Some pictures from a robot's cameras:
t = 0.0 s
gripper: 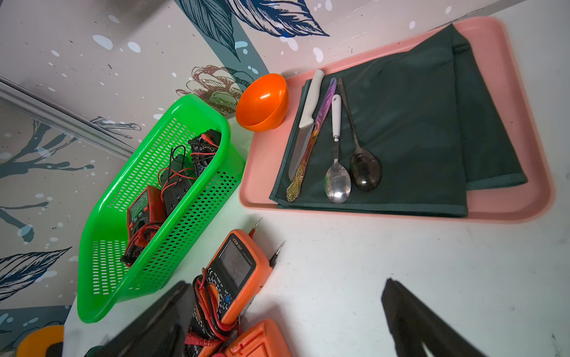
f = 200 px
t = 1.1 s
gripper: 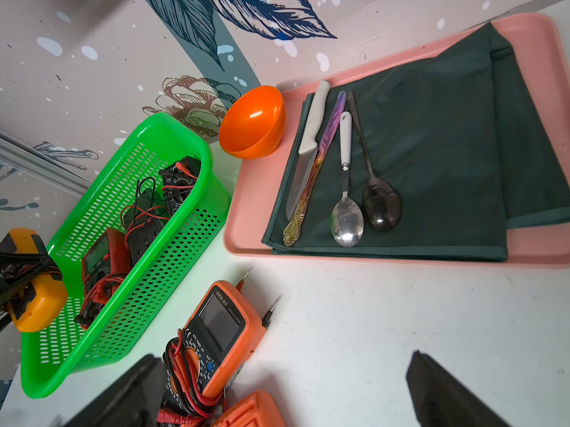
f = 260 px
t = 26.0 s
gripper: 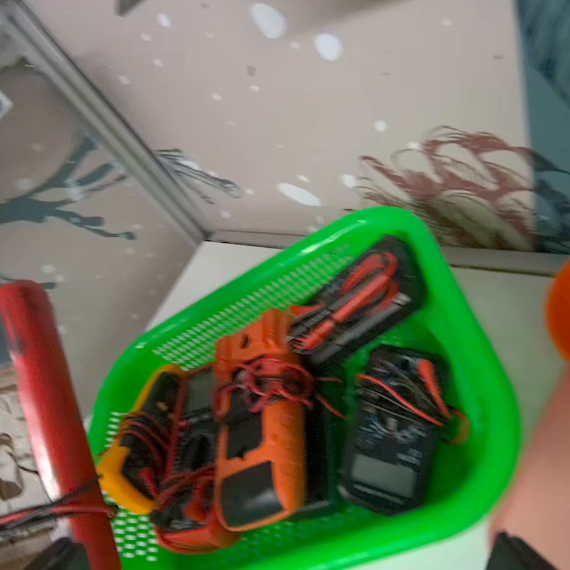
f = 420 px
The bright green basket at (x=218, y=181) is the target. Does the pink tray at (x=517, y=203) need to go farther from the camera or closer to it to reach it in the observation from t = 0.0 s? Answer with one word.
farther

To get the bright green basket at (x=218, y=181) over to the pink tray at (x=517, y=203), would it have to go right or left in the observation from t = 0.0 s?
right

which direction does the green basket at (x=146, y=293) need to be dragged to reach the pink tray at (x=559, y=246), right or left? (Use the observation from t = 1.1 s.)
right

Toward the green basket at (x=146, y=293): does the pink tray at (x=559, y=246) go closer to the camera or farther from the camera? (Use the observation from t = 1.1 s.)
farther

